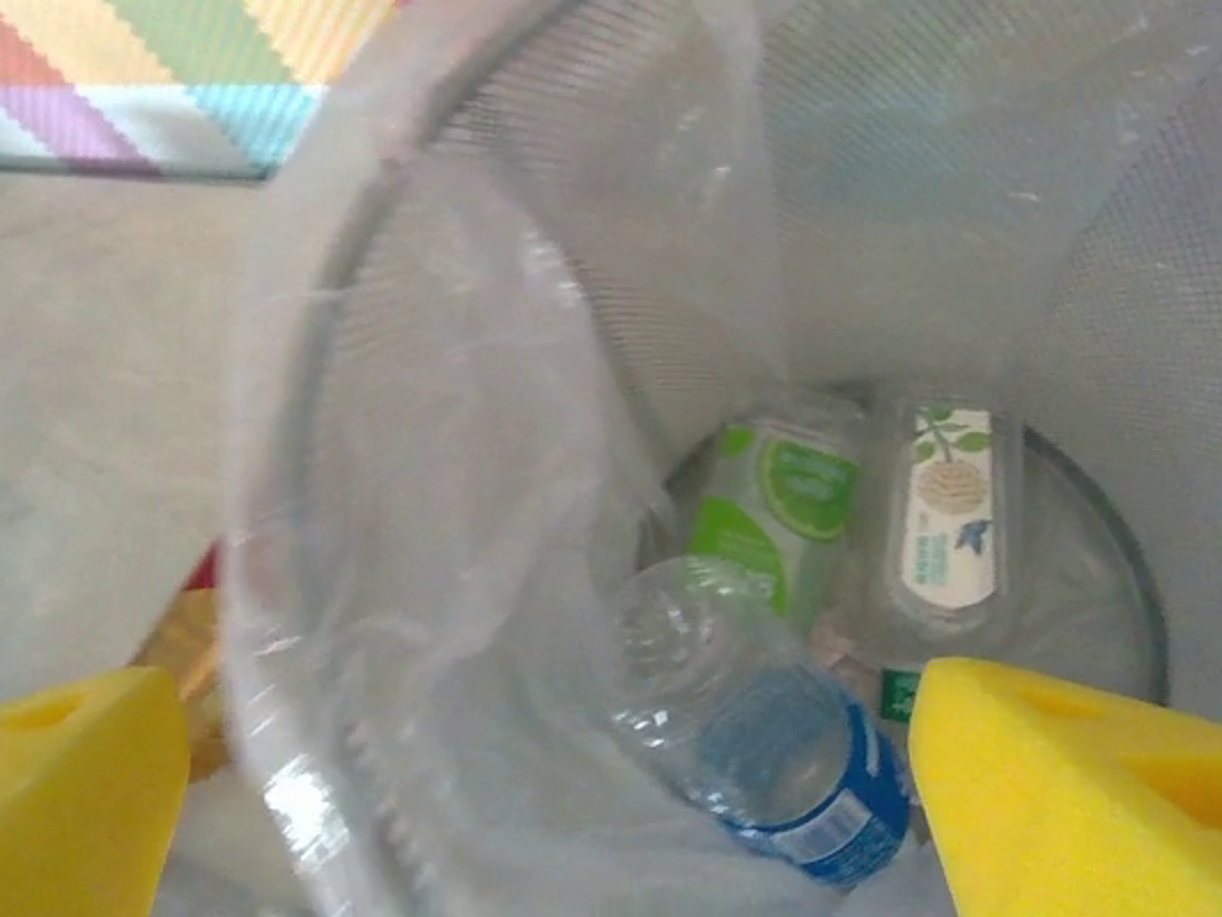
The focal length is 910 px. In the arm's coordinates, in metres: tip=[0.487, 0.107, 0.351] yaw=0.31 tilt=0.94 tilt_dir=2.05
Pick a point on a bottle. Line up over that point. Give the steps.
Bottle: pixel (729, 711)
Where the gripper would land: (709, 781)
Error right in the image ~ 0.008 m
Error up in the image ~ 0.022 m
Image right, in the arm's axes = (cos(yaw), sin(yaw)) = (cos(0.31), sin(0.31)) = (0.952, 0.305)
Image up, in the arm's axes = (-sin(yaw), cos(yaw)) = (-0.305, 0.952)
Move = error right * image right + error up * image up = 0.008 * (0.952, 0.305) + 0.022 * (-0.305, 0.952) = (0.001, 0.023) m
New position = tip + move = (0.487, 0.107) + (0.001, 0.023) = (0.488, 0.130) m
Distance to move = sqrt(0.001**2 + 0.023**2) = 0.023 m
Already lined up (within 0.02 m)? 0.023 >= 0.02, so no
